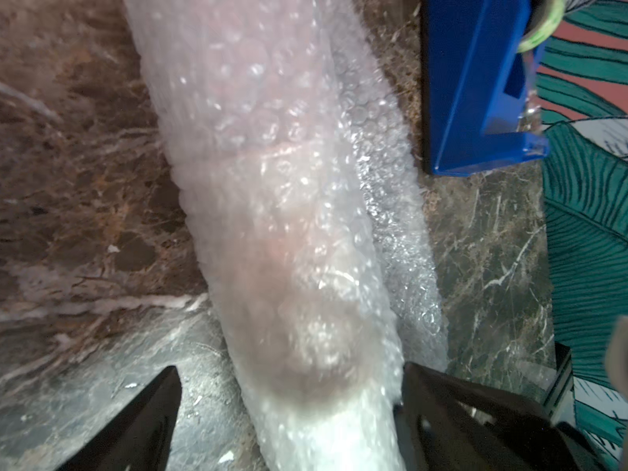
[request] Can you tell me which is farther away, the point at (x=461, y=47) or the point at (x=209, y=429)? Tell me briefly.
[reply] The point at (x=461, y=47) sits farther back.
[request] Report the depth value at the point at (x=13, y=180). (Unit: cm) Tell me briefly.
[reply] Roughly 8.4 centimeters from the viewpoint.
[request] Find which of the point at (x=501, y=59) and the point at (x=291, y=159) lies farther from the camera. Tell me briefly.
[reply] That's the point at (x=501, y=59).
